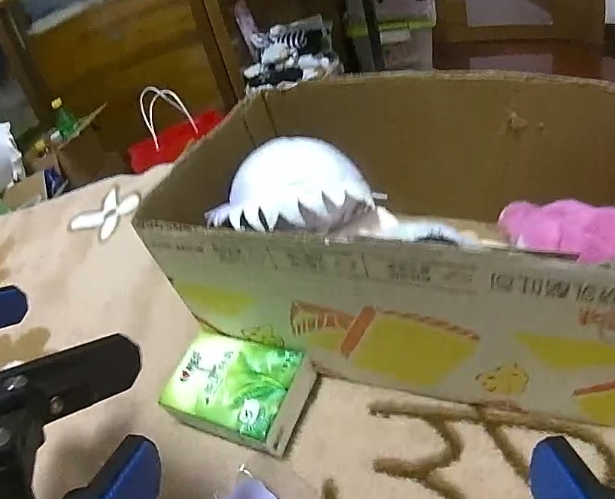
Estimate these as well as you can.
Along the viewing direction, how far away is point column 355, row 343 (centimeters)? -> 21.2 centimeters
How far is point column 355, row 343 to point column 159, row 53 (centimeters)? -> 141.4 centimeters
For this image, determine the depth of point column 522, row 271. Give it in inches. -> 5.5 inches
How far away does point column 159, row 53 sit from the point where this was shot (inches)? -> 53.0 inches
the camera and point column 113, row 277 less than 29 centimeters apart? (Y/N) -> N
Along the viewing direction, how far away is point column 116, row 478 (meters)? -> 0.084 meters
